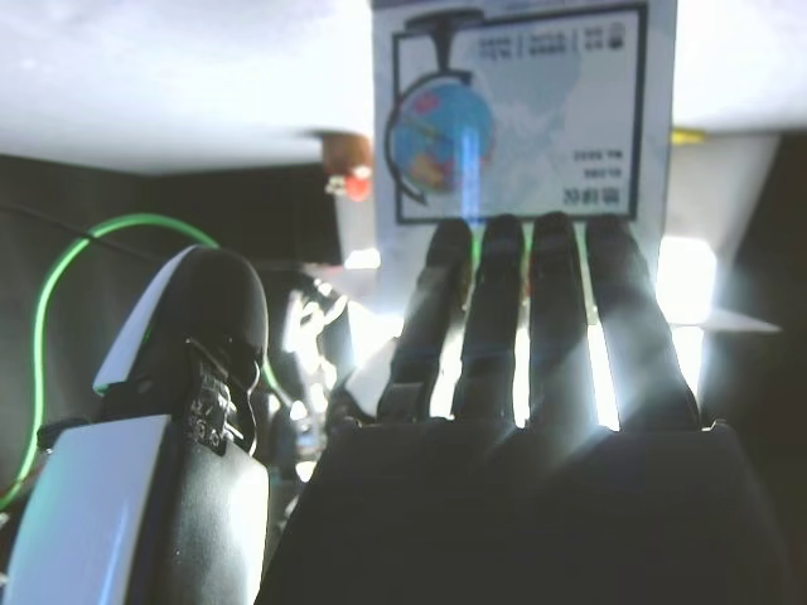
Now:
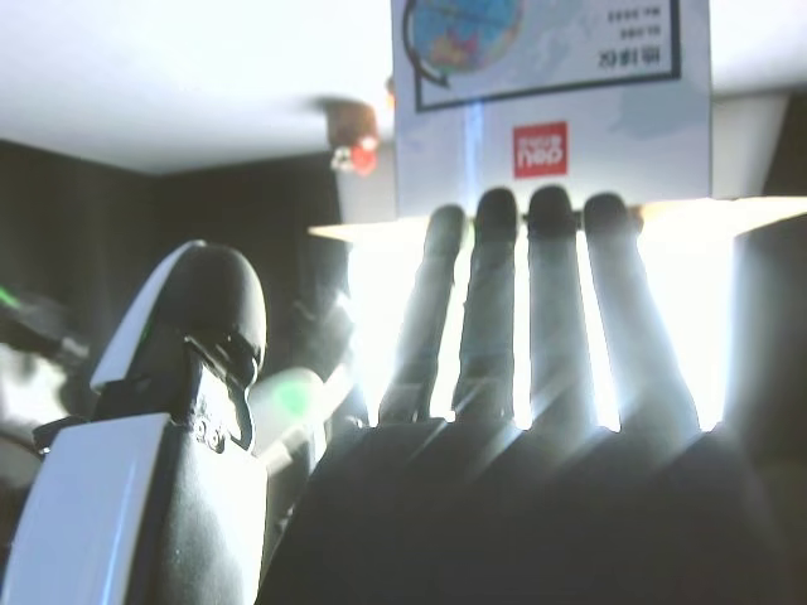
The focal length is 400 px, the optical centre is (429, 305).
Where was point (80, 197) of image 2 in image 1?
[80, 202]
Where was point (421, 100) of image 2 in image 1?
[401, 212]
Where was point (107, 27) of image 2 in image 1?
[105, 85]
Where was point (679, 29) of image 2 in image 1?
[638, 174]
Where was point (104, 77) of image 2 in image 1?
[102, 115]
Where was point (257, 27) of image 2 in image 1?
[252, 86]
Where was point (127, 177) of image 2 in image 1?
[127, 179]
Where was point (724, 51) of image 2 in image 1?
[713, 106]
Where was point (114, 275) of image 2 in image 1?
[116, 277]
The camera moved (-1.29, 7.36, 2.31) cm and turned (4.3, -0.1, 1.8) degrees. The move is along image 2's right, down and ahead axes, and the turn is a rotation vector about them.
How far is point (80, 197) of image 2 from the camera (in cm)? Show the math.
Same point in image 1: (80, 202)
Lens distortion: too large to triangulate
Depth ≈ 62.8 cm
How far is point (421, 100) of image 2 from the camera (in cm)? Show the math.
Same point in image 1: (401, 212)
Lens distortion: small
Without the rotation = (401, 212) rotated by (-4.3, 0.1, -1.8) degrees = (400, 244)
Disparity in y = 244 − 100 = 144 px
Pixels from centre = 244 − 305 = -61 px
Depth = (focal length × move down − pixels from centre × move ahead) ÷ disparity = (400 × 7.36 − (-61) × 2.31) ÷ 144 = (2944 − (-140.91)) ÷ 144 = 3084.91 ÷ 144 = 21.4 cm
